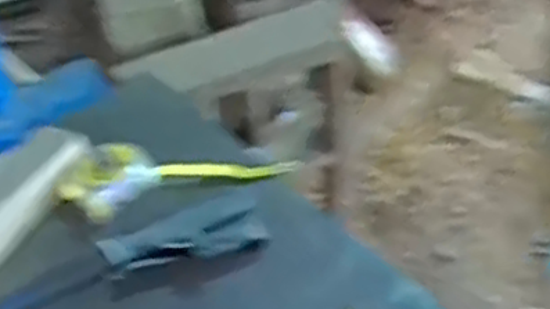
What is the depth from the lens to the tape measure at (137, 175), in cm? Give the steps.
Opposite edges: (86, 215), (294, 161)
Actual span parallel to the image plane ≈ 19.1 cm
Span in the image = √((294 − 86)² + (215 − 161)²) = 215 px
Focal length ≈ 920 px
Distance from the camera = focal length × actual span ÷ span in the image = 920 × 19.1 ÷ 215 = 81.7 cm
